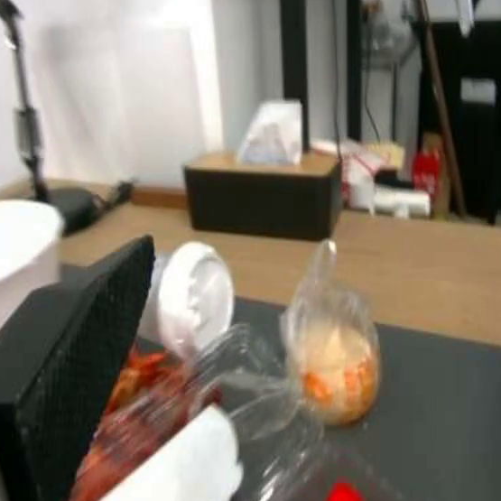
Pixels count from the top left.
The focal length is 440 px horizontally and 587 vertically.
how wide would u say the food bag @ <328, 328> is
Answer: 8.3 centimetres
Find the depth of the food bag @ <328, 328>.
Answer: 37.8 centimetres
